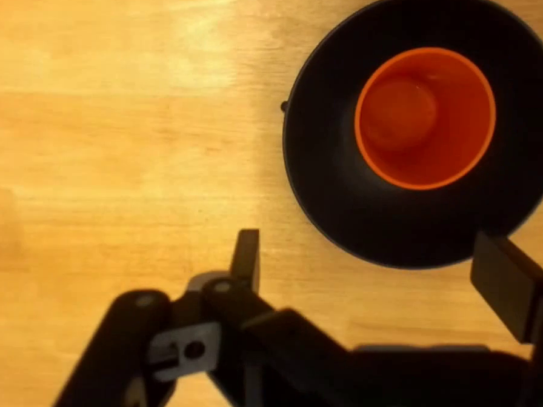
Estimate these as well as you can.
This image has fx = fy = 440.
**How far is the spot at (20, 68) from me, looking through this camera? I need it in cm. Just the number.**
35.9

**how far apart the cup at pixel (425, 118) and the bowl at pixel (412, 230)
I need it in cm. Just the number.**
8.5

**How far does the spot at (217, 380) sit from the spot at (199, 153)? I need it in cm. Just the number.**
26.3

